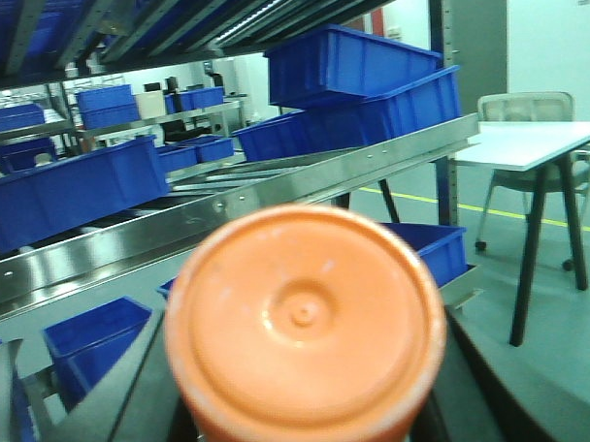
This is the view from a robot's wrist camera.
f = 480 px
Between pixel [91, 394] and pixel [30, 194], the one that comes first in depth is pixel [91, 394].
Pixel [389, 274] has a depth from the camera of 85 millimetres.
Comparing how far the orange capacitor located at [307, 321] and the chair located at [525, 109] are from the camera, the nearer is the orange capacitor.
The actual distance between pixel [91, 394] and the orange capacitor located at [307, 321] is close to 40 millimetres.
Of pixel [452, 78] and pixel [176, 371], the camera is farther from pixel [452, 78].
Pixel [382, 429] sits 71 millimetres from the camera.
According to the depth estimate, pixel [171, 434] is 78 millimetres from the camera.
